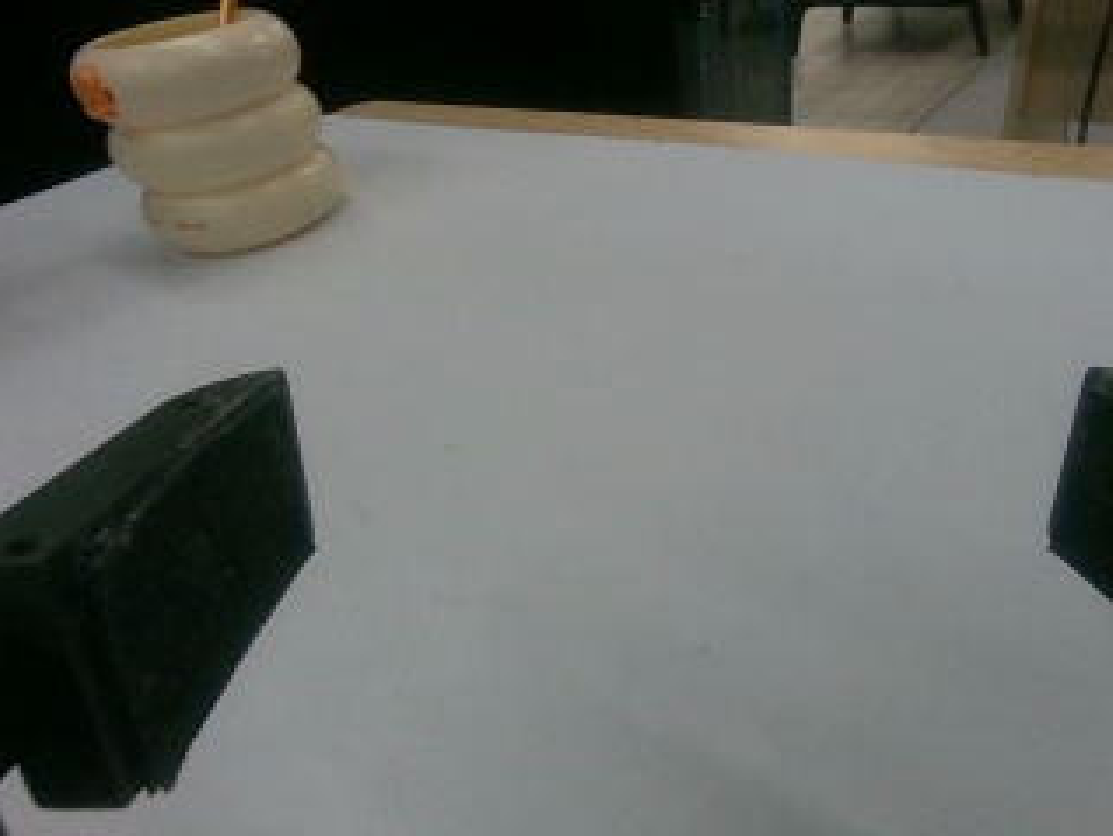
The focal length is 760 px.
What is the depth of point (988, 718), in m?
0.145
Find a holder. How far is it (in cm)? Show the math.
Pixel: (218, 131)
Opposite edges: (114, 167), (311, 95)
Size in pixels = sqrt((311 - 114)**2 + (167 - 95)**2) = 210 px
Actual size ~ 10.0 cm
Distance = focal length * actual size / size in pixels = 760 * 10.0 / 210 = 36.2 cm
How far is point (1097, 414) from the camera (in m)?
0.084
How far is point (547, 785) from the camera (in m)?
0.148
